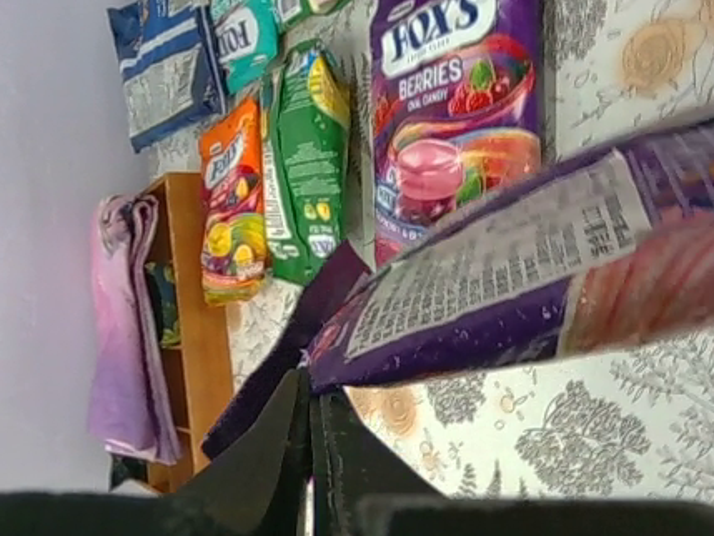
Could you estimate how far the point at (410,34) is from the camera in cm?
36.9 cm.
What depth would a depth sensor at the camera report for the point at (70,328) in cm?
83.2 cm.
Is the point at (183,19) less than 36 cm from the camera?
No.
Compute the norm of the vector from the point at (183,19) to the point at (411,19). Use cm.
35.6 cm.
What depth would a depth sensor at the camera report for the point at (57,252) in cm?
82.4 cm.
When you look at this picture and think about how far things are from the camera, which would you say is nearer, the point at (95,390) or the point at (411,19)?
The point at (411,19).
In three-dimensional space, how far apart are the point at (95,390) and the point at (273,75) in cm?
48.9 cm.
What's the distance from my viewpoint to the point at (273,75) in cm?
48.1 cm.
